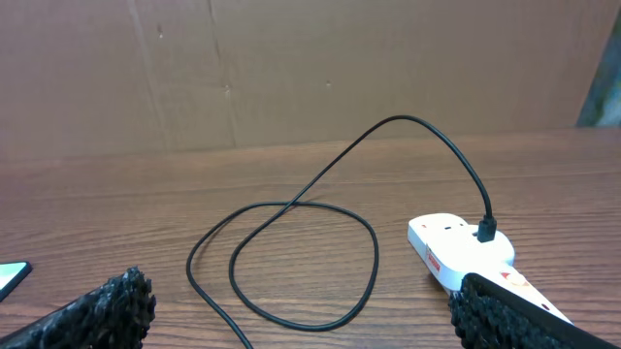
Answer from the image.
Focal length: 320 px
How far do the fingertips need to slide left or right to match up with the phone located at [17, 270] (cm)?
About 33.5 centimetres left.
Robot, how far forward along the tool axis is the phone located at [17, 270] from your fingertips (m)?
0.206 metres ahead.
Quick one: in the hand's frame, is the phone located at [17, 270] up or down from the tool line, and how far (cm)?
It's 18.1 centimetres down.
